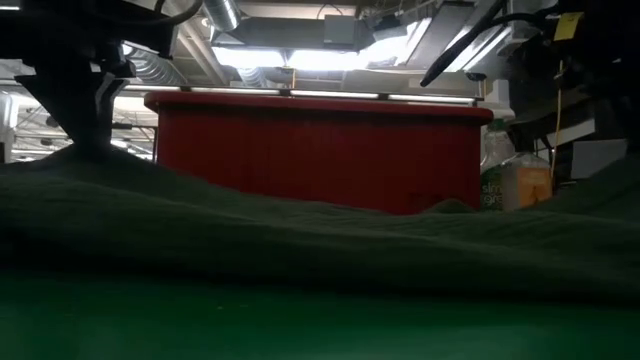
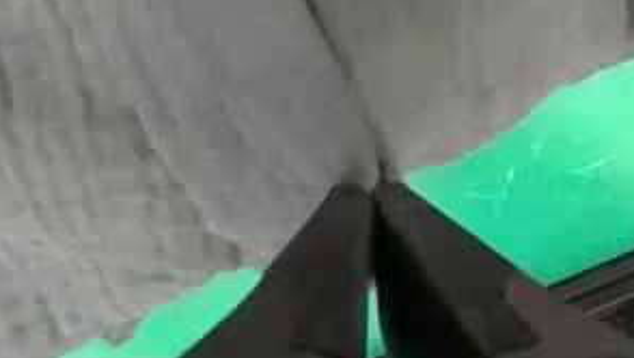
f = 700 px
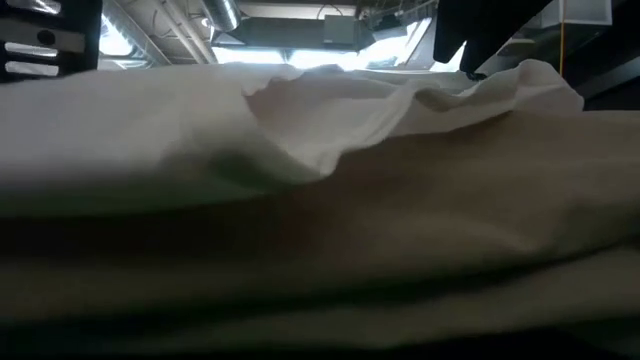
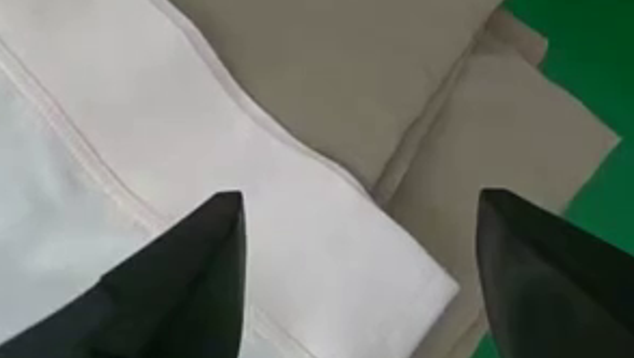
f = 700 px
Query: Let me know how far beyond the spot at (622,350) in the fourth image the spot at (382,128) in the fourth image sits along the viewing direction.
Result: 5.1 inches.
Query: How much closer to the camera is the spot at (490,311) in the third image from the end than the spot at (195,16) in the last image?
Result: 5.2 inches.
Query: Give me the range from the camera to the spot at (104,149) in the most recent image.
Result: 7.4 inches.
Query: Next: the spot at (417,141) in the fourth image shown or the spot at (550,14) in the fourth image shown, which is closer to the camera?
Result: The spot at (417,141) in the fourth image shown.
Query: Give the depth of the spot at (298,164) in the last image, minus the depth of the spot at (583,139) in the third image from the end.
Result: -1.7 inches.
